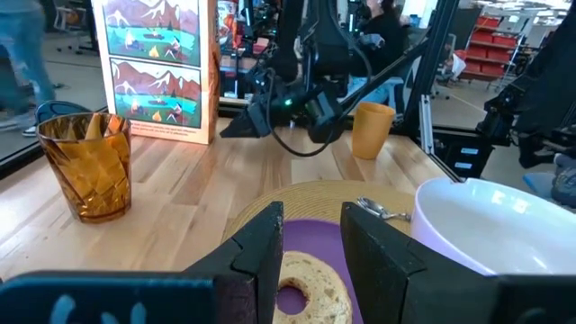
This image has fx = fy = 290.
Query: What is the depth value of the bagel? Don't use digits.
Result: twenty-eight centimetres
Query: To aim at the bagel, must I shift up or down in what my camera sees?
Result: down
